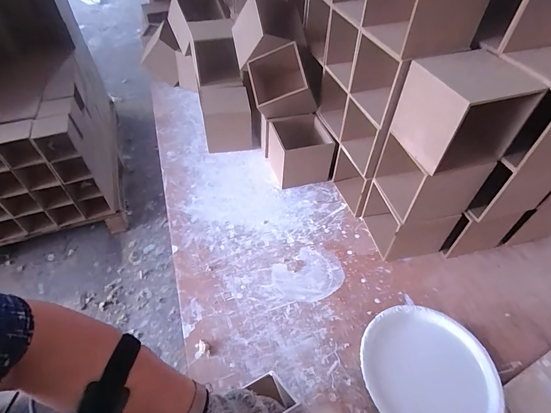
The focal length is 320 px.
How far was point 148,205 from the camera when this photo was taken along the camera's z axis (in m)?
1.541

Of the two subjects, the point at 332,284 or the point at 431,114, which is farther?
the point at 332,284

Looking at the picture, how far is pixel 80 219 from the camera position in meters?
1.369

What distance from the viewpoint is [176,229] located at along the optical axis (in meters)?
0.636

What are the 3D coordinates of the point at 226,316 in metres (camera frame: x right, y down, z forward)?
(-0.080, 0.179, 0.526)

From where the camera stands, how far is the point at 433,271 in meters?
0.593

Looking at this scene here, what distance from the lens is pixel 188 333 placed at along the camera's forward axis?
19.97 inches

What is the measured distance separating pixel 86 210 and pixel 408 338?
1.341 m

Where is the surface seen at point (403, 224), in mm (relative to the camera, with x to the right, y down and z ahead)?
(207, 30, 528)

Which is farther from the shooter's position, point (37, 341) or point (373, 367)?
point (373, 367)

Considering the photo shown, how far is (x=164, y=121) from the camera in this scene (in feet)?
2.887

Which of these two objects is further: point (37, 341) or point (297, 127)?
point (297, 127)

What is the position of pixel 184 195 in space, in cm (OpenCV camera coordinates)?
(-20.0, -2.5, 70.3)

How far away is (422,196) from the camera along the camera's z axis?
474mm

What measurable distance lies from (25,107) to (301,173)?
1273 millimetres

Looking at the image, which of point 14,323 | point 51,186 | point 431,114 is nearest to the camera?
point 14,323

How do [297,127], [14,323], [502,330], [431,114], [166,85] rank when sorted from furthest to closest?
[166,85], [297,127], [502,330], [431,114], [14,323]

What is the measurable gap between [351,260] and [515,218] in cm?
28.4

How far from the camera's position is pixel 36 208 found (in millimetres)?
1253

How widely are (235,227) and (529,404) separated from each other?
52.0 centimetres

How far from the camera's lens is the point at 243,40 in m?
0.761

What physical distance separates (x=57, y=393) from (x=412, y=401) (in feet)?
1.268

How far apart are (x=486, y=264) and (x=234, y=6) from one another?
80.6 centimetres
